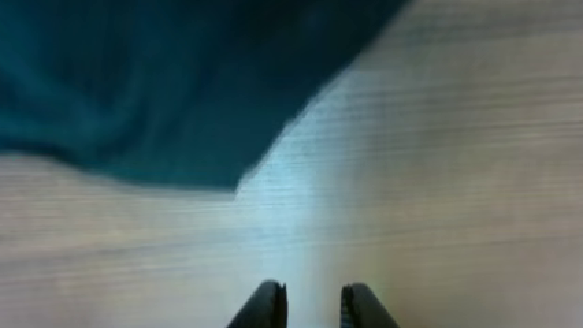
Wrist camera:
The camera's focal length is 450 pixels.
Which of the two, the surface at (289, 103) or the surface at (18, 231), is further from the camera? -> The surface at (18, 231).
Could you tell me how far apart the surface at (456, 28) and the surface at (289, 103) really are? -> The distance is about 44 millimetres.
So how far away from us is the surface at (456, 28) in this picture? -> I'd say 94 millimetres.
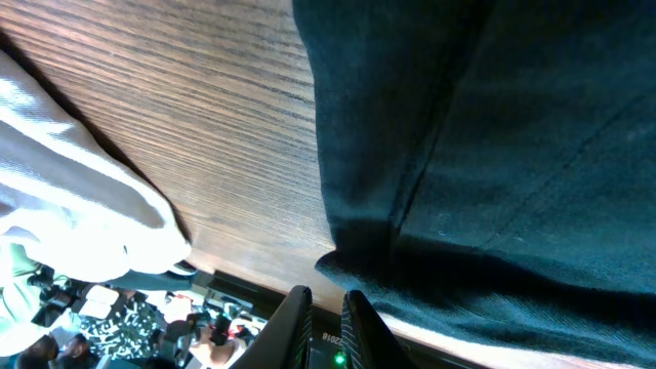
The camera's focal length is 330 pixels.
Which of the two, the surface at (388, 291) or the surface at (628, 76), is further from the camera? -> The surface at (388, 291).
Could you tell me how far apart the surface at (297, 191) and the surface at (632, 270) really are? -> The distance is about 85 millimetres.
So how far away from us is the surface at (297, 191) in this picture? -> I'd say 105 millimetres.
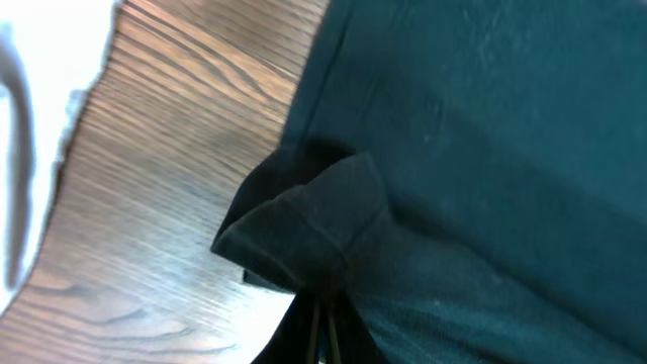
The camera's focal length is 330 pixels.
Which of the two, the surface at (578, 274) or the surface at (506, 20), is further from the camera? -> The surface at (578, 274).
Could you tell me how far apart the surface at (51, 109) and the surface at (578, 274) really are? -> The distance is about 313 millimetres.
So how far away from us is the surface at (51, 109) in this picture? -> I'd say 150 millimetres.
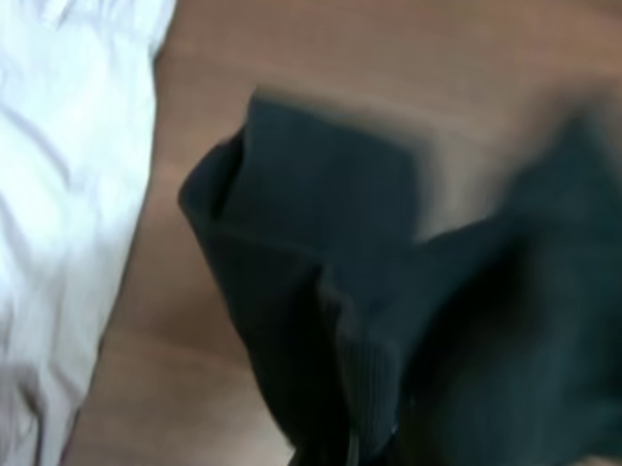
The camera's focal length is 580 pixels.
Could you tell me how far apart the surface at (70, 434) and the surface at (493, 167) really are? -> The distance is about 359 millimetres.
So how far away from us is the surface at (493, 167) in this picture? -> I'd say 459 millimetres.
